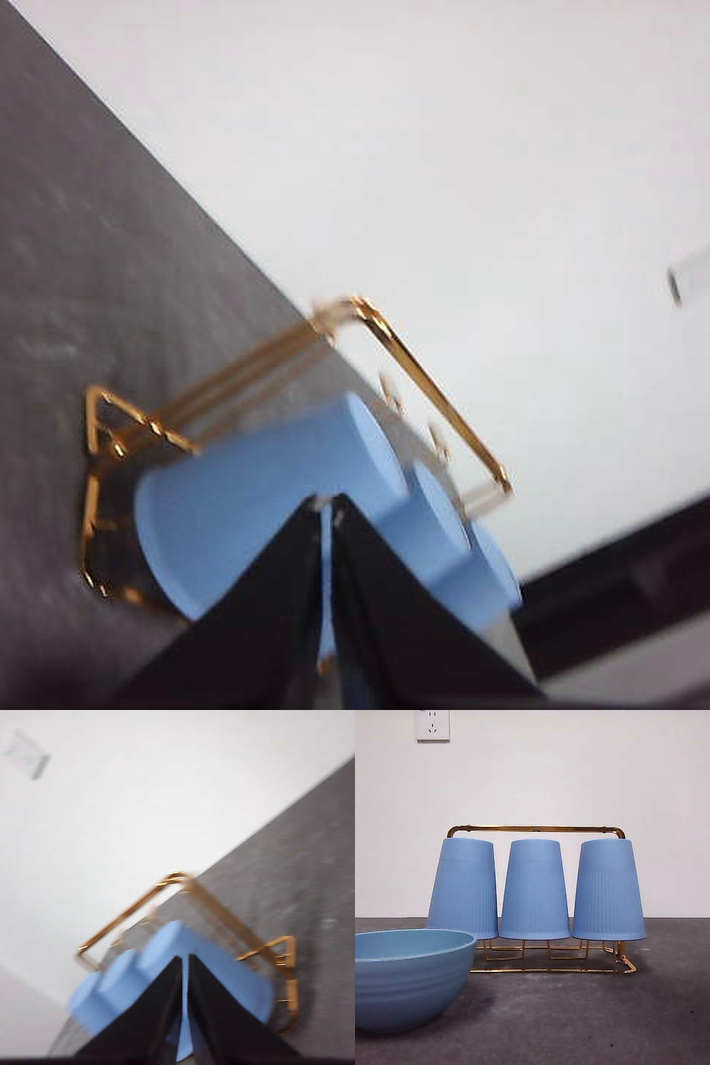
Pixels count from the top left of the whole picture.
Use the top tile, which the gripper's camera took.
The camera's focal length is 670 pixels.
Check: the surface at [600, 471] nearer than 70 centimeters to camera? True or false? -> false
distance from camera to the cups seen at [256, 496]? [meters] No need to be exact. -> around 0.30 meters
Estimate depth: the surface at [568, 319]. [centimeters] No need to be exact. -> around 104 centimeters
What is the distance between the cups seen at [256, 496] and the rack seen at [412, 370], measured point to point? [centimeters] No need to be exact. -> around 12 centimeters
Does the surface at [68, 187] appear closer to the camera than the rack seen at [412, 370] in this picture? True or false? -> false
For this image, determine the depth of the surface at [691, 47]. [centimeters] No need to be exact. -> around 80 centimeters
